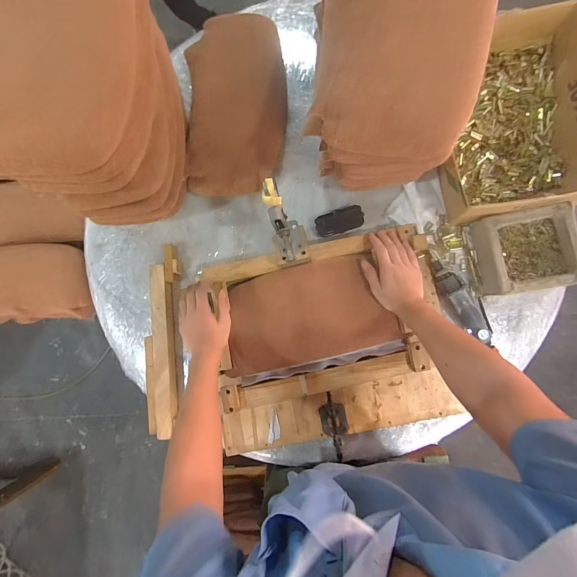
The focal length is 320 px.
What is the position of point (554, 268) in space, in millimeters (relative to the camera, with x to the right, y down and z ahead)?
(543, -41, 651)

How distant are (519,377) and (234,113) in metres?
0.760

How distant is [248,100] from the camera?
0.755 m

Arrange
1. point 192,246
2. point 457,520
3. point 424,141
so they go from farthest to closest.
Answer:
point 192,246 > point 424,141 > point 457,520

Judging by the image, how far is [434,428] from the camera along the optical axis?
2.296ft

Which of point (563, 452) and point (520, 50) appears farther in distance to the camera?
point (520, 50)

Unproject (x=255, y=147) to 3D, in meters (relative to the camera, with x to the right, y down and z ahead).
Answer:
(-0.077, -0.326, 0.739)

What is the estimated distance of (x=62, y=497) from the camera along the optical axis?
1709 millimetres

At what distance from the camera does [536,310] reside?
685 mm

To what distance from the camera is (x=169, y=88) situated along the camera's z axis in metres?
0.669

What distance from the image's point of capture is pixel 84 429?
1684mm

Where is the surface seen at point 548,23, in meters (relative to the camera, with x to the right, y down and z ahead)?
(0.566, -0.579, 0.695)

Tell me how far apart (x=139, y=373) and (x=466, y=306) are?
78.0cm

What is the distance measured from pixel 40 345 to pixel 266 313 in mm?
1697

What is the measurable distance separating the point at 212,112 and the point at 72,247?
0.718 metres

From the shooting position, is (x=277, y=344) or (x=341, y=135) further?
(x=277, y=344)

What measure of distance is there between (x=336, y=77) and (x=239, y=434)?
0.719 metres

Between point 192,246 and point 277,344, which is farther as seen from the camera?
point 192,246

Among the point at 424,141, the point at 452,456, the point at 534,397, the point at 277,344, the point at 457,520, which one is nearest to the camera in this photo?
the point at 457,520

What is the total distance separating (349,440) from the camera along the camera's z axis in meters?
0.710

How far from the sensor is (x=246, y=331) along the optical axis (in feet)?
2.294

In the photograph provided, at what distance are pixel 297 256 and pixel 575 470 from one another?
1.620 ft

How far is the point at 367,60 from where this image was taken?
449mm
